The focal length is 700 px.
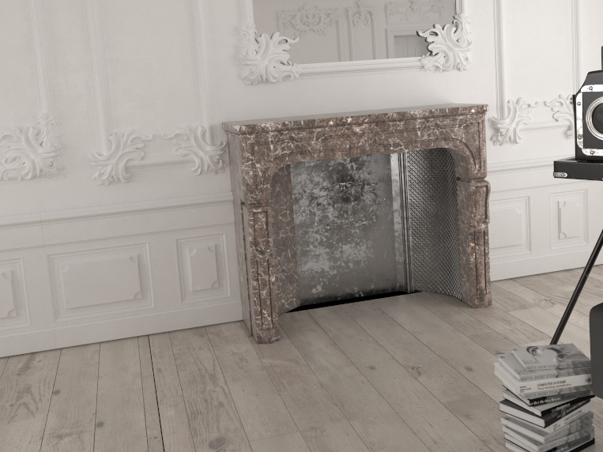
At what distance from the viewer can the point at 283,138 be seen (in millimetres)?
3813

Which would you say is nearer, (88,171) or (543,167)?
(88,171)

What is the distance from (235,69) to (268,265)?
1.20 metres

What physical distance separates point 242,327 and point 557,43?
9.27ft

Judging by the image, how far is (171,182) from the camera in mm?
4167

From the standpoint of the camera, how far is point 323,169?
14.8 ft

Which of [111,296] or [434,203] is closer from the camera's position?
[111,296]

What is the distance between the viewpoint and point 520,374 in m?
2.59

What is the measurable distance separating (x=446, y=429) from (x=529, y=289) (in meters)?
1.95

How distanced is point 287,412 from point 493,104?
8.39 ft

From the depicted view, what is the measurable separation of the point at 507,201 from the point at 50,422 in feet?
10.3

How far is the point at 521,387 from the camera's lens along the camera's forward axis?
2.58m

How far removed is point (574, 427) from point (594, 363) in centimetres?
30

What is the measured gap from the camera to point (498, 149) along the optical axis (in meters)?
4.68

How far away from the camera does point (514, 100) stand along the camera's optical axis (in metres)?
4.65

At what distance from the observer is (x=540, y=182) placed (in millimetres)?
4783

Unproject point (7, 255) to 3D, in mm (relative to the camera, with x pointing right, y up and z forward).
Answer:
(-1664, -165, 3996)

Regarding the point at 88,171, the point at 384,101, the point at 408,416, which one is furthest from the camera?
the point at 384,101

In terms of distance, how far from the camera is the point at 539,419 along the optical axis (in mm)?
2580

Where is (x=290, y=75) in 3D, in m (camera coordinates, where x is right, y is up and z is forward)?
(-0.07, 0.92, 4.21)

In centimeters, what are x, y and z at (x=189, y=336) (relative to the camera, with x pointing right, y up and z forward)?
(-67, -65, 422)

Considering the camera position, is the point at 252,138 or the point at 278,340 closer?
the point at 252,138

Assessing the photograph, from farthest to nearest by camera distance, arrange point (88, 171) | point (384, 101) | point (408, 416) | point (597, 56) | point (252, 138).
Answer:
point (597, 56), point (384, 101), point (88, 171), point (252, 138), point (408, 416)
